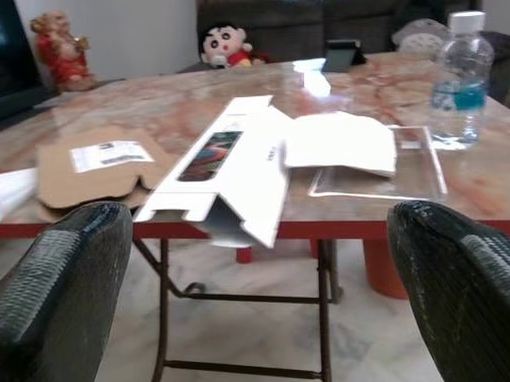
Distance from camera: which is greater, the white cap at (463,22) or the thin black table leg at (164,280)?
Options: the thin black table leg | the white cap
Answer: the thin black table leg
